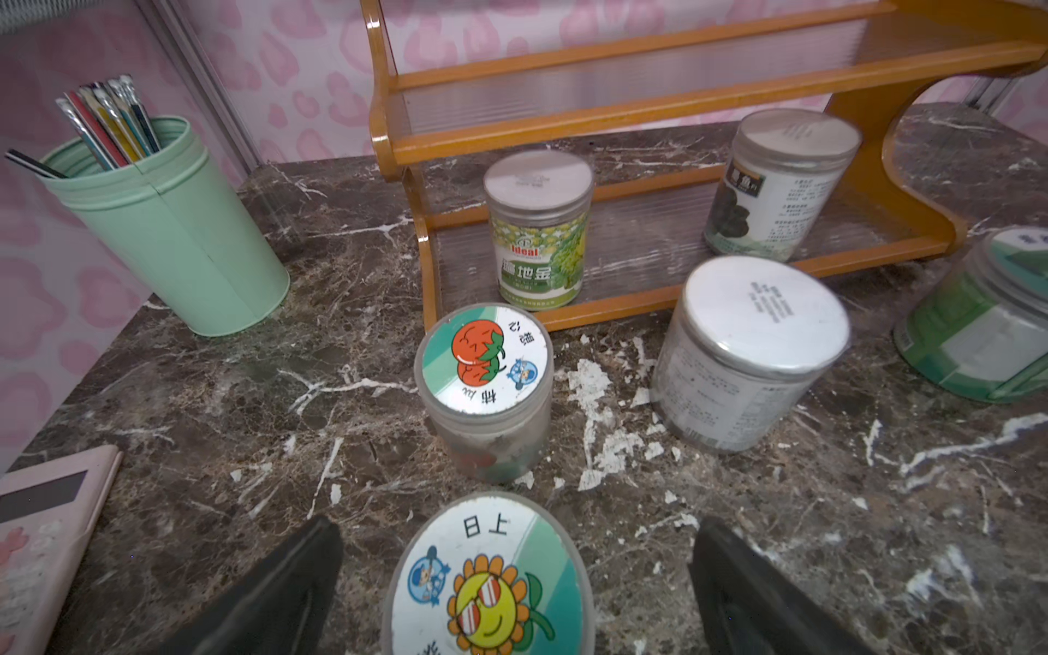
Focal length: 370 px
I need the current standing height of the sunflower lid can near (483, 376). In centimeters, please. 9 centimetres
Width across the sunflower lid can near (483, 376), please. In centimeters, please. 7 centimetres
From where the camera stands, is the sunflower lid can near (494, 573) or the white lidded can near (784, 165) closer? The sunflower lid can
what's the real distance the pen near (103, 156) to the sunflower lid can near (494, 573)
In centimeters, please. 39 centimetres
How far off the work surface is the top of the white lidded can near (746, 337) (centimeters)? 10 centimetres
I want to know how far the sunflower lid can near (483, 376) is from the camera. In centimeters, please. 21 centimetres
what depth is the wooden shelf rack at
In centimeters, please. 30 centimetres
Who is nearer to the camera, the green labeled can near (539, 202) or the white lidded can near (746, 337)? The white lidded can
